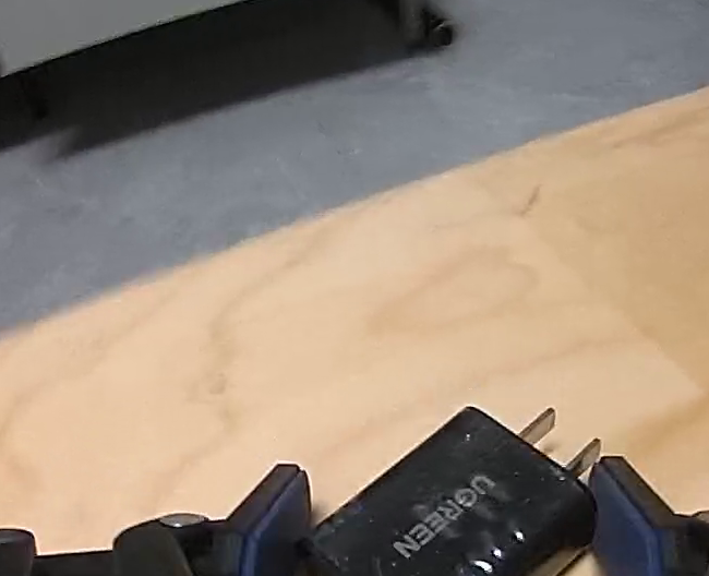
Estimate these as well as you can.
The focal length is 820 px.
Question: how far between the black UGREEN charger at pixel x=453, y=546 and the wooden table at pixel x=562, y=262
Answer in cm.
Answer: 11.5

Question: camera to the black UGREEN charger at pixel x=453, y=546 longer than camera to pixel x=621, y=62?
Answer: no

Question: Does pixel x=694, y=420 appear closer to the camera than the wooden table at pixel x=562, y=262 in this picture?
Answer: yes

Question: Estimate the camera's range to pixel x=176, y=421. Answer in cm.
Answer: 20.3

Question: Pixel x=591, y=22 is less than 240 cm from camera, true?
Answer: yes

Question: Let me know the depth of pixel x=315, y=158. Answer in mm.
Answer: 1040

